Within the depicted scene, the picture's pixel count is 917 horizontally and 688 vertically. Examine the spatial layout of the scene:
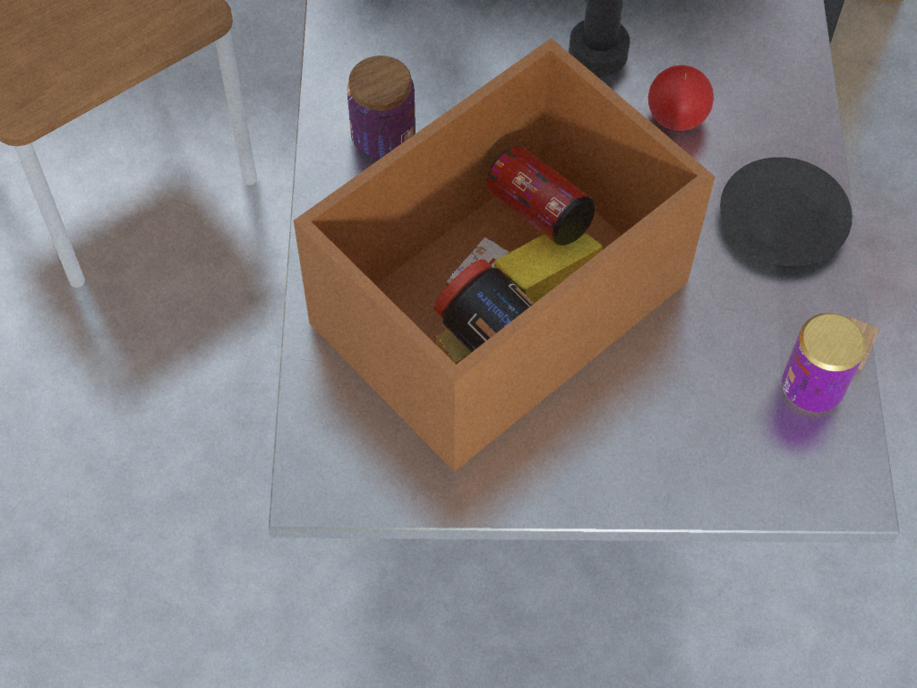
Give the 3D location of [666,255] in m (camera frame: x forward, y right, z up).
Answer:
(1.751, 0.236, 0.100)

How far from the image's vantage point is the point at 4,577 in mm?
2557

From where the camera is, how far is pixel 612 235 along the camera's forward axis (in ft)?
6.243

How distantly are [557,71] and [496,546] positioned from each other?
3.411 ft

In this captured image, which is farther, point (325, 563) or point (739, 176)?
point (325, 563)

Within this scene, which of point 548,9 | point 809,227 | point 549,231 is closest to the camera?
point 549,231

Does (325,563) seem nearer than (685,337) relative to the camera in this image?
No

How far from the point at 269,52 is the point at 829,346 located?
5.613 feet

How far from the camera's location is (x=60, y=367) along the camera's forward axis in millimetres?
2750

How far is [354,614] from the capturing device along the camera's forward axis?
2.530 metres

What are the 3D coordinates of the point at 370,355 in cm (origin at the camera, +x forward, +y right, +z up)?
(172.8, -9.9, -1.3)

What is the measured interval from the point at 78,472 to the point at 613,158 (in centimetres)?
126.7

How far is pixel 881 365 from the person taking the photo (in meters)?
2.763

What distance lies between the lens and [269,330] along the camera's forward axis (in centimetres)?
279.0

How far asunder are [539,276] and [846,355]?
0.353 meters

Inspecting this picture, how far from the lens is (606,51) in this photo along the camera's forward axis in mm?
2004

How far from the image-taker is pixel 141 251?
2.871 m
